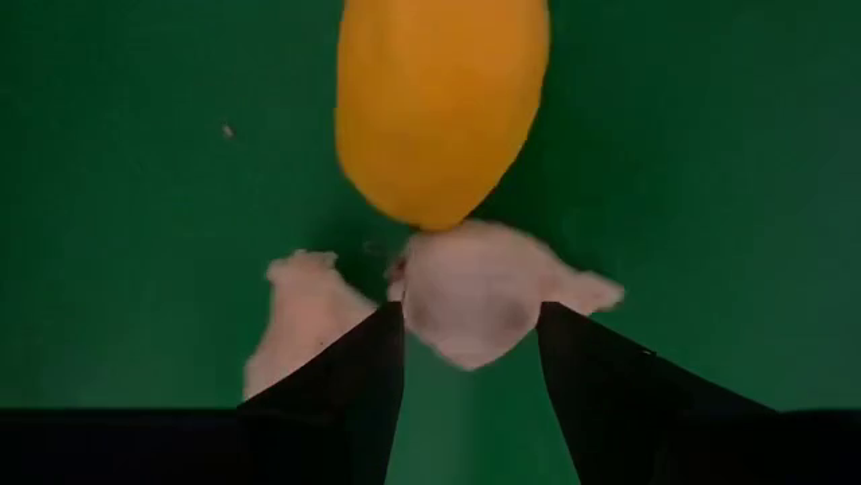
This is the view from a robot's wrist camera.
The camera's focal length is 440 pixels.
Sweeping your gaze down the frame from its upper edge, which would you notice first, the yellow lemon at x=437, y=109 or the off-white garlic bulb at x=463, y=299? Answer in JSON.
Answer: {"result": "the yellow lemon"}
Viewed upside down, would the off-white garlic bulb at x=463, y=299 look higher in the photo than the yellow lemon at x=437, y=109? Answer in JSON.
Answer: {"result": "yes"}
